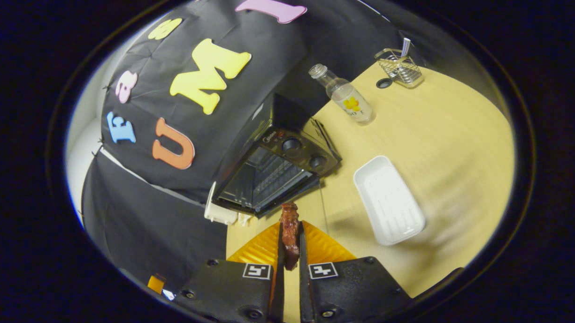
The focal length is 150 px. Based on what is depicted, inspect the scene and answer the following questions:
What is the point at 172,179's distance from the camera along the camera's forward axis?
88.5cm

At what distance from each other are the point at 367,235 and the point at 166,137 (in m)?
0.99

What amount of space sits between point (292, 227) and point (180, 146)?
0.86 meters

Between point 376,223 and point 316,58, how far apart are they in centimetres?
62.4

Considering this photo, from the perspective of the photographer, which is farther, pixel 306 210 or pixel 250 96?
pixel 250 96

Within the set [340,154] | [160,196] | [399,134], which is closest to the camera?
[399,134]

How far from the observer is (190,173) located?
85.0 centimetres

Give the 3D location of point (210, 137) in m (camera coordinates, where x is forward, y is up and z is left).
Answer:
(0.679, 0.139, 0.387)

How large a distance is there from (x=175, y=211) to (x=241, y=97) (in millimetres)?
813

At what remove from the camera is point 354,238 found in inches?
9.09

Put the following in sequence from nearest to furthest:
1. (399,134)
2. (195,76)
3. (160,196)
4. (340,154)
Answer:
1. (399,134)
2. (340,154)
3. (195,76)
4. (160,196)

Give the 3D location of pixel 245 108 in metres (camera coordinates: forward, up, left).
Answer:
(0.590, 0.261, 0.178)

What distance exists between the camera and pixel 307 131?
29.6 centimetres

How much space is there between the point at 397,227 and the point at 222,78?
754 millimetres

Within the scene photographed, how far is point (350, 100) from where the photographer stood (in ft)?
0.93

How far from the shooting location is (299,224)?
0.12 meters

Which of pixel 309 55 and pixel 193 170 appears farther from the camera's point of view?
pixel 193 170

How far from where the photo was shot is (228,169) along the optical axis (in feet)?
1.15

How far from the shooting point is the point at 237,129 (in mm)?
659

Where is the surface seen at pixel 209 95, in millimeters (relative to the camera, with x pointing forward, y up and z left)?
(532, 330, 341)

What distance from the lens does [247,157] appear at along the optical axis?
285mm

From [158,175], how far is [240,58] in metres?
1.08

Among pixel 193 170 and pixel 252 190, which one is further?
pixel 193 170
